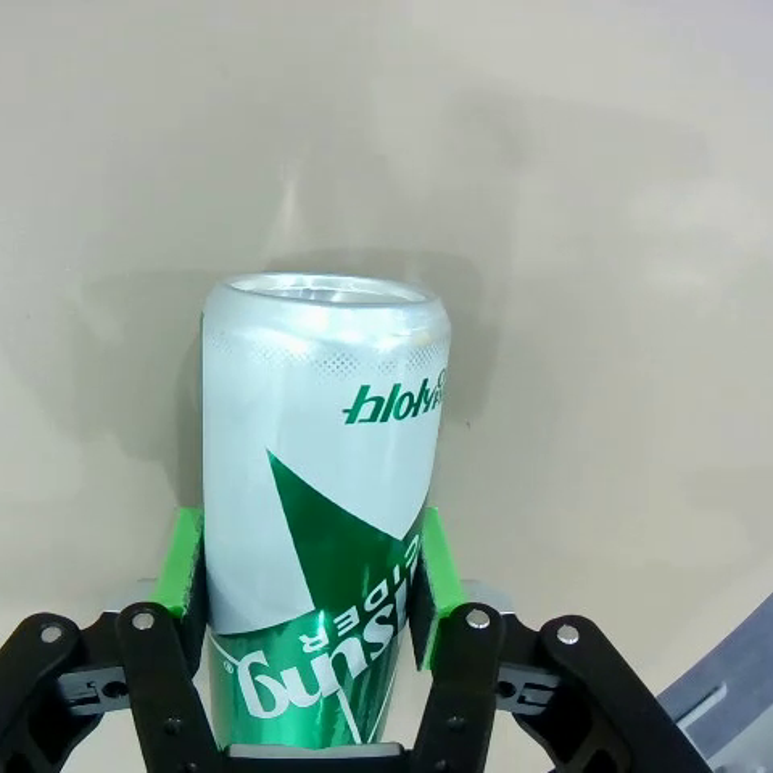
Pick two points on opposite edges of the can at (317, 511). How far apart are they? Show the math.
Real size ≈ 4.5 cm
Endpoints: (205, 511), (421, 511)
Size in pixels = 421 - 205 = 216 px
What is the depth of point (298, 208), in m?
0.141
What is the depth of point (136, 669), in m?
0.086
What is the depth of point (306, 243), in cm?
14.4
